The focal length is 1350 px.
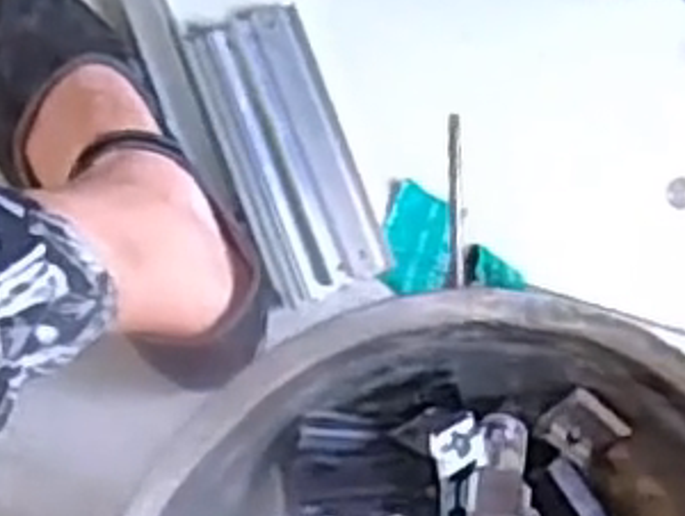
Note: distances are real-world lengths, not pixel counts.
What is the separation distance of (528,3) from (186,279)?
10.93 inches

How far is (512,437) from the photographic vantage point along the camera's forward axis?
0.36m

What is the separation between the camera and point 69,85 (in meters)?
0.73

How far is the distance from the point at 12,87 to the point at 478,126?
263 mm

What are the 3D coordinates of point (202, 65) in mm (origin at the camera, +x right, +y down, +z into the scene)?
(-78, -108, 759)

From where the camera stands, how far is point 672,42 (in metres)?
0.77

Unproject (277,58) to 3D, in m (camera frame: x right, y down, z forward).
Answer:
(-0.037, -0.114, 0.766)

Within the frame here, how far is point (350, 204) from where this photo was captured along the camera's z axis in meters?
0.76

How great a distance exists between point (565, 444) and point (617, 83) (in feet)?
1.47

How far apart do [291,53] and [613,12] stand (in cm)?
19.0

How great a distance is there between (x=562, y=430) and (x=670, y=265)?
419 mm

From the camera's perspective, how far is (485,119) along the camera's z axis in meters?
0.79

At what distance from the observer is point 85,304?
565 millimetres

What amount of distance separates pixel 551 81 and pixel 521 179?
61 mm

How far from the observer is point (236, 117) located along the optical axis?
29.65 inches

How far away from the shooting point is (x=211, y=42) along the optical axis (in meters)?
0.76

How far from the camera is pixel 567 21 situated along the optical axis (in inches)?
30.74

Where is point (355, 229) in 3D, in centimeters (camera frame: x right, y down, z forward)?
(0.7, -1.6, 75.7)
